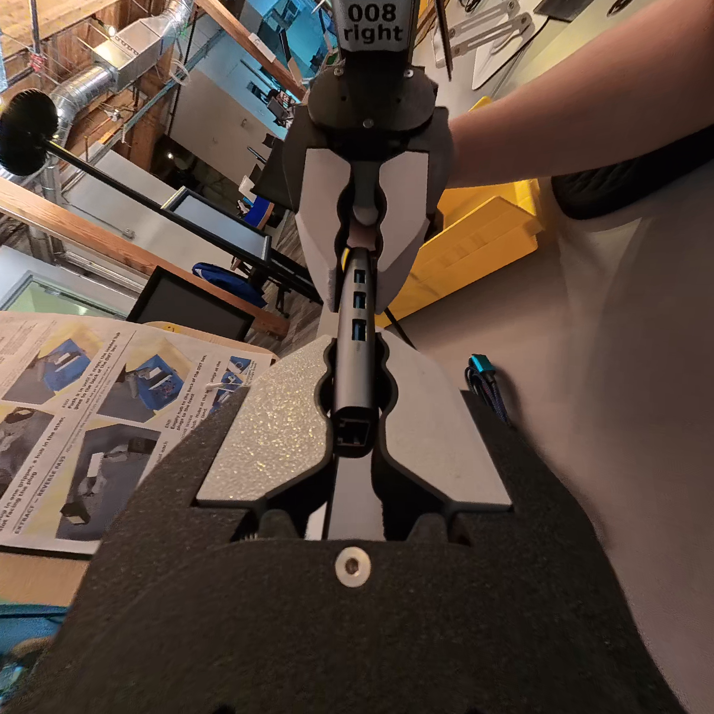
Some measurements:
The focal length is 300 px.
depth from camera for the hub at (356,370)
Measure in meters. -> approximately 0.098 meters
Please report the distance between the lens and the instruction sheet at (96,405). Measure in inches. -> approximately 15.1 inches
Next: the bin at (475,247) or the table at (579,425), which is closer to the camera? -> the table
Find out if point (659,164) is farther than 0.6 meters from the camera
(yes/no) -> no
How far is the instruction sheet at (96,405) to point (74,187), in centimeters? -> approximately 579.3 centimeters
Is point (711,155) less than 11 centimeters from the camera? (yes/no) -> no
